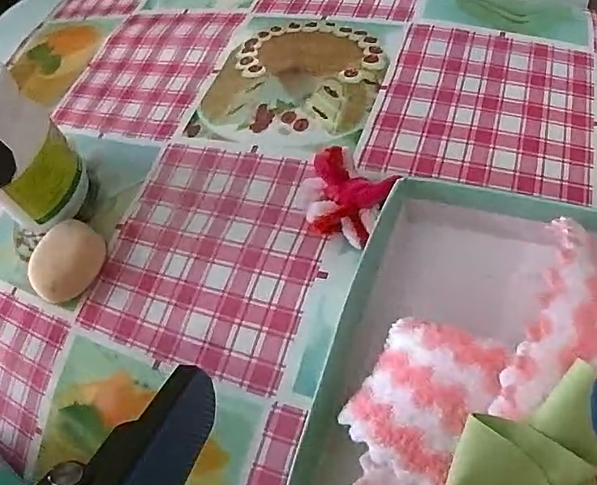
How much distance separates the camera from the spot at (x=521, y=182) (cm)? 22.9
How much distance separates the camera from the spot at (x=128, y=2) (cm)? 39.9
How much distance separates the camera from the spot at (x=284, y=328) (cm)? 22.1
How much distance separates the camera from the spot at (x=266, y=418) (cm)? 20.2
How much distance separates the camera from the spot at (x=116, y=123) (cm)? 32.3
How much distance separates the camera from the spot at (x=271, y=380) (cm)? 21.1
